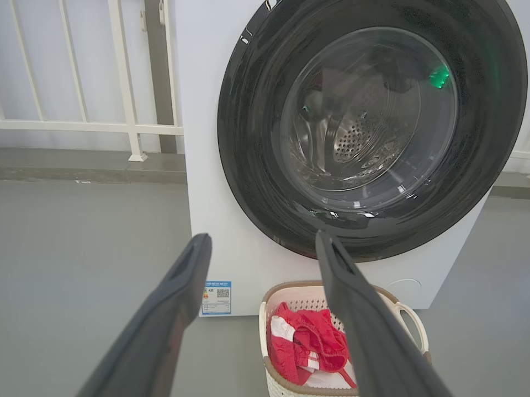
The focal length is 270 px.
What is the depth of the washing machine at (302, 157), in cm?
43.1
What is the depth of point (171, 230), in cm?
88.4
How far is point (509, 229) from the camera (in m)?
1.062
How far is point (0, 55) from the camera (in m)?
0.953
